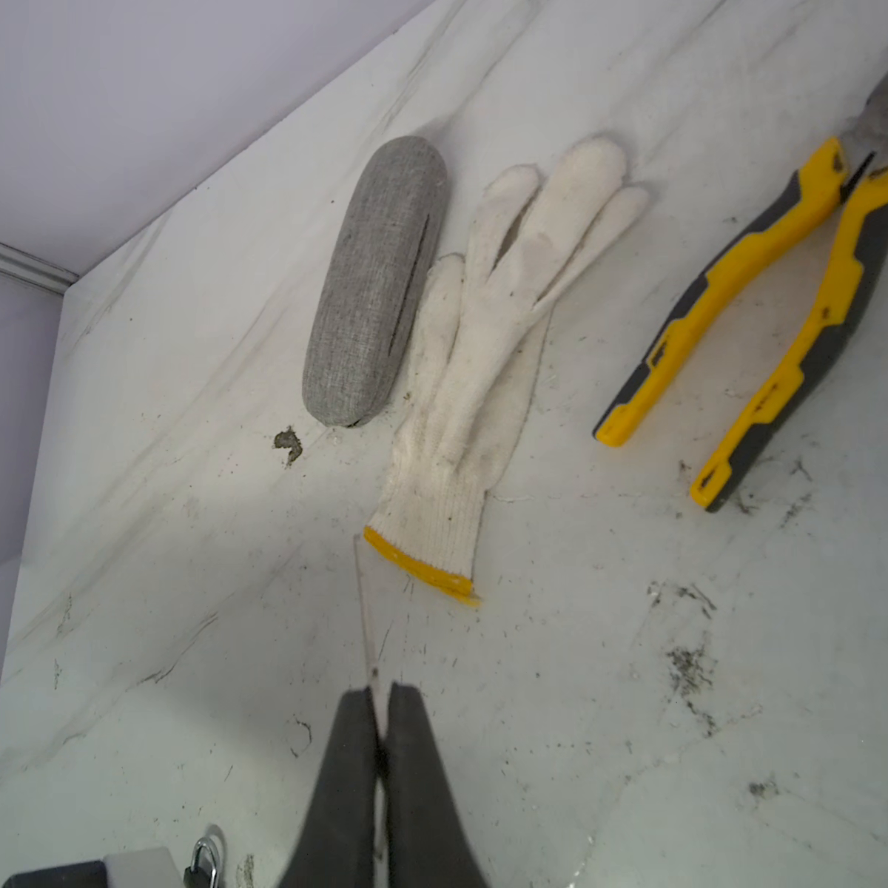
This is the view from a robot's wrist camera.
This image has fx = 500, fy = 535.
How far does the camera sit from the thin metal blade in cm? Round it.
27

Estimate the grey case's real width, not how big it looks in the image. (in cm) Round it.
6

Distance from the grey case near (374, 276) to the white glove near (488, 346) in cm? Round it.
8

